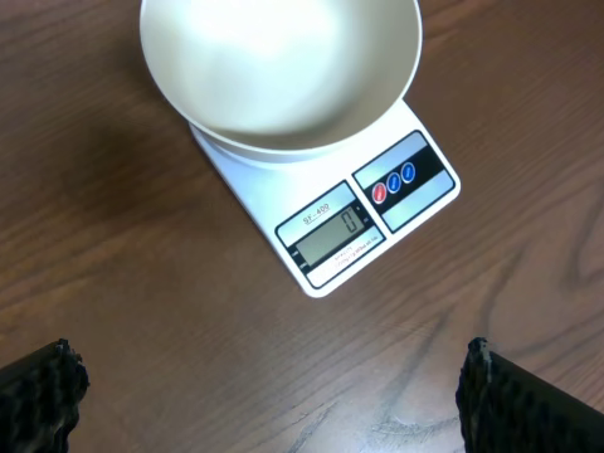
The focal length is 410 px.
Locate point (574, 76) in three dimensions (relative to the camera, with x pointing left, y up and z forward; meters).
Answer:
(-0.243, 0.135, 0.380)

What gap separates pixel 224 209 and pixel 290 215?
5.4 cm

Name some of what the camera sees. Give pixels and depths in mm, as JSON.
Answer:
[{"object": "grey display", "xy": [336, 227], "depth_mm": 308}]

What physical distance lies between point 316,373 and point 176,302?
11.6cm

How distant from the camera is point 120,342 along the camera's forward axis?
28.9 centimetres

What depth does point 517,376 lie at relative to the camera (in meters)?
0.08

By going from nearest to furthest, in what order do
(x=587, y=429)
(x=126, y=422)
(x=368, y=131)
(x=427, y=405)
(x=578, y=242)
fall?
(x=587, y=429), (x=368, y=131), (x=126, y=422), (x=427, y=405), (x=578, y=242)

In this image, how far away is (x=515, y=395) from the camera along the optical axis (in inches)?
3.22

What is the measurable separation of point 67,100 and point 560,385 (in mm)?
449

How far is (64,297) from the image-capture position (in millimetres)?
290

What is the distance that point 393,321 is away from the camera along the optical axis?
31.7cm

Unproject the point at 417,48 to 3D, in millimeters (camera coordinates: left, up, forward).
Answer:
(-68, 106, 246)

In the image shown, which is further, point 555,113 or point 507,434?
point 555,113

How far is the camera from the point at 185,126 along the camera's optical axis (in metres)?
0.33

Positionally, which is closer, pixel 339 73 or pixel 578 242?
pixel 339 73

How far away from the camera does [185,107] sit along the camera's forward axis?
0.799 ft

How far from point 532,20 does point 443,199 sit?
20.5 centimetres

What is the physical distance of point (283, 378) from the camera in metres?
0.30
